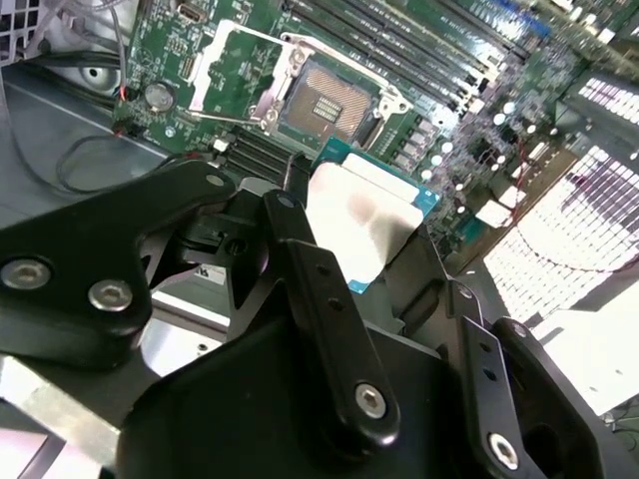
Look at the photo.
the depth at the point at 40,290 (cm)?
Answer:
~6.2 cm.
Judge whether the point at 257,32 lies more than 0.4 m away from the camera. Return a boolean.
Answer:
False
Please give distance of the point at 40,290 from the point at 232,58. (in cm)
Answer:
~25.1 cm.
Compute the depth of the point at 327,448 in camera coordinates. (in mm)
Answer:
~62 mm.
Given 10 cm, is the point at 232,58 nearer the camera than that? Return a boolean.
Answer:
False
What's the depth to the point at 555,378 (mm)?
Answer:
~101 mm.
